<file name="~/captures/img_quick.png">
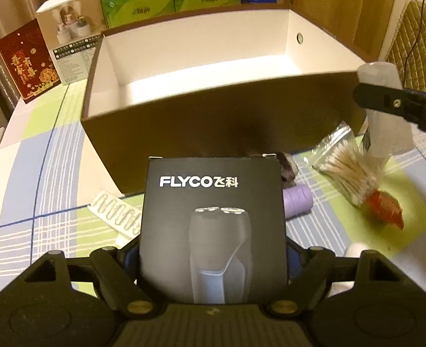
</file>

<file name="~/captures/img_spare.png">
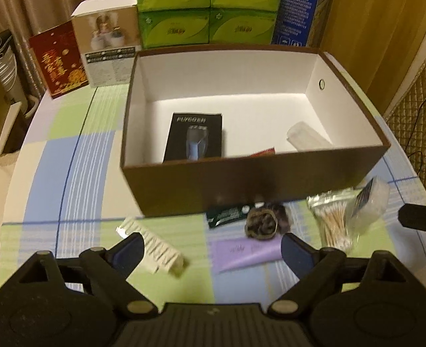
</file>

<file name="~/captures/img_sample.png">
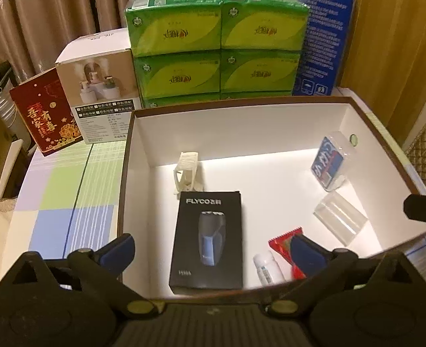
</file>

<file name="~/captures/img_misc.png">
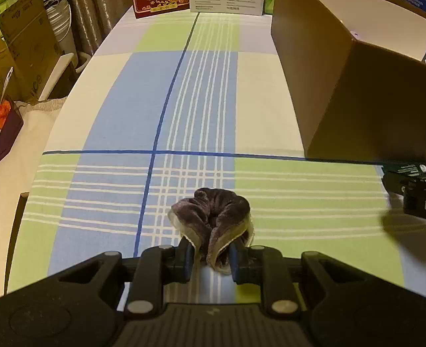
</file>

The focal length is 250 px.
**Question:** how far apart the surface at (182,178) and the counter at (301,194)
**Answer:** approximately 10.2 cm

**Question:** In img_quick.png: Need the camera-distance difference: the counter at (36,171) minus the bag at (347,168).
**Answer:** approximately 4.6 cm

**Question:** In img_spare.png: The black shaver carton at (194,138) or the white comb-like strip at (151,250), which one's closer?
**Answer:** the white comb-like strip

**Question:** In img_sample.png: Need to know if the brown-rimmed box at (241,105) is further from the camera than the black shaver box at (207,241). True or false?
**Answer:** true

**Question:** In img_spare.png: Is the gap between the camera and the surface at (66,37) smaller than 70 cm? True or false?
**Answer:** true

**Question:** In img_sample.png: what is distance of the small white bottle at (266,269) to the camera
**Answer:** approximately 29.2 cm

